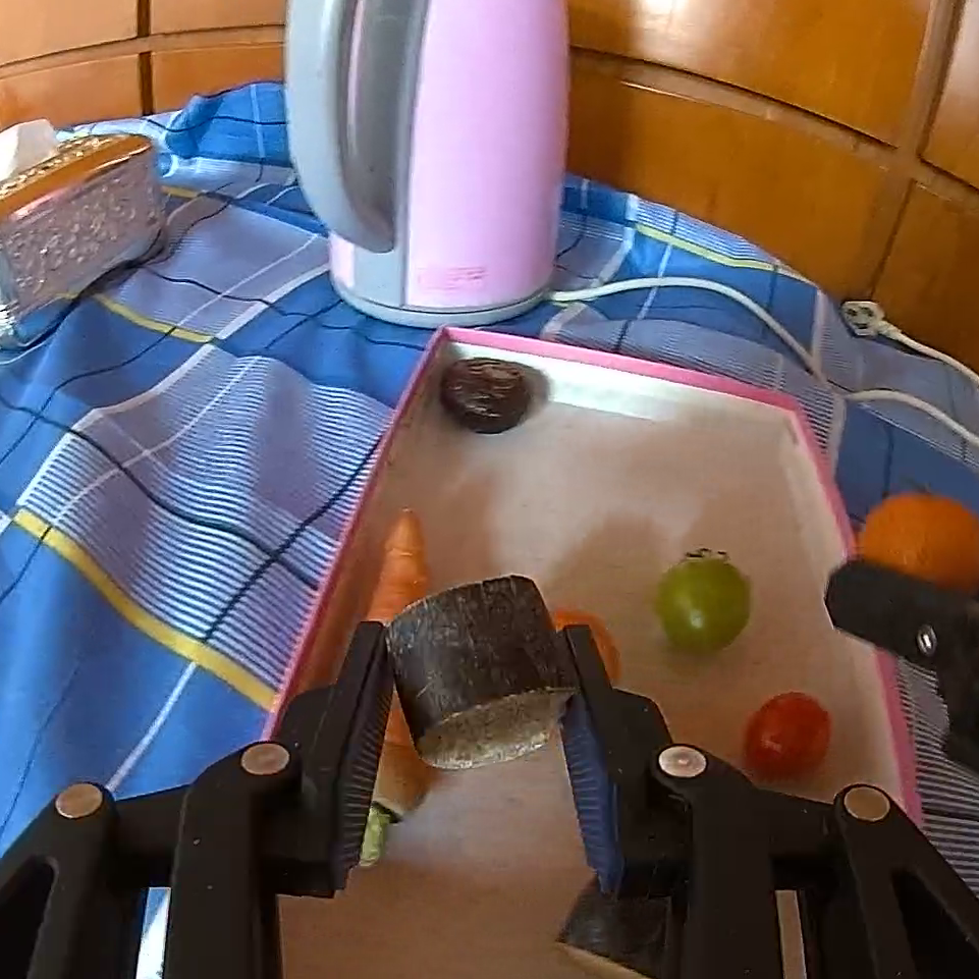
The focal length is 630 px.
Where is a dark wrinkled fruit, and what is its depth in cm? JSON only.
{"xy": [483, 393], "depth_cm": 27.8}
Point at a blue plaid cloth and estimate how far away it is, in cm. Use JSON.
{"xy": [13, 577], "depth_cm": 19.9}
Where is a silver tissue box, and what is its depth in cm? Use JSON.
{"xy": [7, 251], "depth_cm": 28.5}
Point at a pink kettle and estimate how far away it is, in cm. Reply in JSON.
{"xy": [426, 6], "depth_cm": 23.5}
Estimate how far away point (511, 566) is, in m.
0.231
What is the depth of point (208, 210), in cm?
46.2
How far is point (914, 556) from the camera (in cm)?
12.1
